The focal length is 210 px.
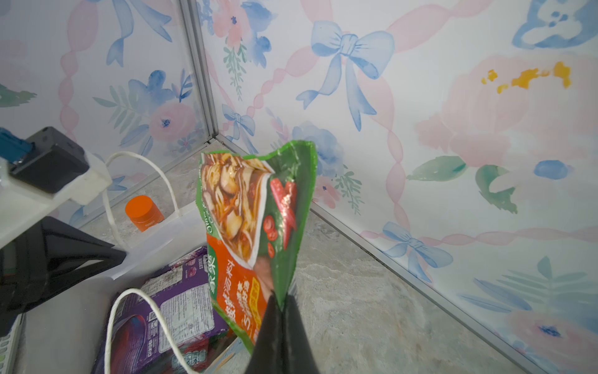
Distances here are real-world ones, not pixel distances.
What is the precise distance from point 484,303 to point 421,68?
48.0cm

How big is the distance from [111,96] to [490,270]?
86.6 cm

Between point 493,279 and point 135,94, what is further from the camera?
point 135,94

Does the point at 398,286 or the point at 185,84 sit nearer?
the point at 398,286

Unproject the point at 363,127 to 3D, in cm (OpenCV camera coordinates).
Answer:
(15.5, -11.0, 40.8)

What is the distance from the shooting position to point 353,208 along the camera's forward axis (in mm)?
543

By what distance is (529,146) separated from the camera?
276 mm

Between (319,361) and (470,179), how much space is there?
0.405 m

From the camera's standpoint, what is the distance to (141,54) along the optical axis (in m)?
0.486

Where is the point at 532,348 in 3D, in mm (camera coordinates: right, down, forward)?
(513, 309, 432)

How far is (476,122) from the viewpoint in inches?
11.69

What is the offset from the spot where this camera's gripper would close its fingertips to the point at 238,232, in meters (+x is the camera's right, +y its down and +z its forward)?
(-0.021, -0.030, 0.008)

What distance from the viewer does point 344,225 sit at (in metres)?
0.586

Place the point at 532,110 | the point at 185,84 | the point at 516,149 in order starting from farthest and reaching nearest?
the point at 185,84, the point at 516,149, the point at 532,110

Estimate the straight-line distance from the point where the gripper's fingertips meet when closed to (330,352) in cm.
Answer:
41.4

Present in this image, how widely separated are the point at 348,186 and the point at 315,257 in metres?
0.182

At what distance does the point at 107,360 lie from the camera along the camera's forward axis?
228mm

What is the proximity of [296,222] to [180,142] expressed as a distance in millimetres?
726

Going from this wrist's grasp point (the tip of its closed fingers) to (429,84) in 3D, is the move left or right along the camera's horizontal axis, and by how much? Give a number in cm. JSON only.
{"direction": "right", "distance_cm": 21.6}

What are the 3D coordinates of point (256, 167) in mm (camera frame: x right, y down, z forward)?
(-13, -9, 96)

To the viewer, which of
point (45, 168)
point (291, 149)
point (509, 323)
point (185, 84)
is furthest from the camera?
point (185, 84)

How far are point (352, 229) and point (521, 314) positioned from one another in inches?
13.58

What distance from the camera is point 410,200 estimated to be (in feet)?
1.404

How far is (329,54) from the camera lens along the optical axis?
372mm

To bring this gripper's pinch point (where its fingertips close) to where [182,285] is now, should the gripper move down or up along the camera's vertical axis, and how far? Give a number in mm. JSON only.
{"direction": "down", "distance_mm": 73}

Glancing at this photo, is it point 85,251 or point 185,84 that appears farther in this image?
point 185,84

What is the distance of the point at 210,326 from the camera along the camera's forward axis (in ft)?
0.797
